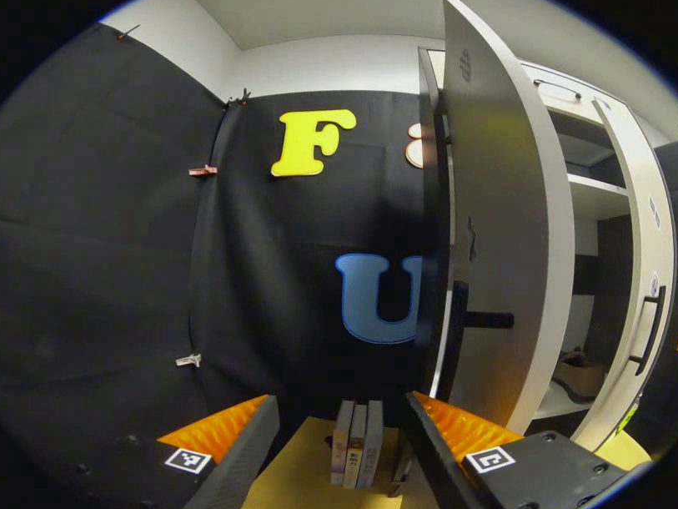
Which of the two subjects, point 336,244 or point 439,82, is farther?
point 336,244

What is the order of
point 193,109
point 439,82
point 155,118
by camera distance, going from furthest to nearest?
point 193,109 → point 155,118 → point 439,82

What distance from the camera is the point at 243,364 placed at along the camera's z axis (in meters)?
0.823

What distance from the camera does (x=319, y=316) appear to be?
2.799 feet

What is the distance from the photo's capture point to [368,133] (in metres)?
0.881

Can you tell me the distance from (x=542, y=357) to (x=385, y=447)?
2.427 ft

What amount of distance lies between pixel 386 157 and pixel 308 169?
0.273 meters

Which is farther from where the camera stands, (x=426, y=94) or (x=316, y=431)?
(x=316, y=431)

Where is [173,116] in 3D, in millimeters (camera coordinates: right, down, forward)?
(-544, -534, 646)

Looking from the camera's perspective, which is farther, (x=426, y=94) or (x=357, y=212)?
(x=357, y=212)

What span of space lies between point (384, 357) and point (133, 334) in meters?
0.782

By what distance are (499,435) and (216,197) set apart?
957 millimetres

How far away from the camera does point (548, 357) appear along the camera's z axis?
3.58 inches

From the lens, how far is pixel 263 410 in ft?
0.366

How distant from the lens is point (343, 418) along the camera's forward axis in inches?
19.31

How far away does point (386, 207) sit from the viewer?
0.854m

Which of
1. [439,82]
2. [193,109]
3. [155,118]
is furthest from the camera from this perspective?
[193,109]

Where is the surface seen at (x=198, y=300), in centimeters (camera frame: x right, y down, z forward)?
(-45.9, 16.3, 76.8)

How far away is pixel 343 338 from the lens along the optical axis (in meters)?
0.845

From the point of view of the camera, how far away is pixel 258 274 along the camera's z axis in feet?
2.768

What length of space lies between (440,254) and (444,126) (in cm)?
22.9

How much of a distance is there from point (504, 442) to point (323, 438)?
0.881 meters

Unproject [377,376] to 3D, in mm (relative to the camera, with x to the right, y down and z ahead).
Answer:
(133, 478, 827)
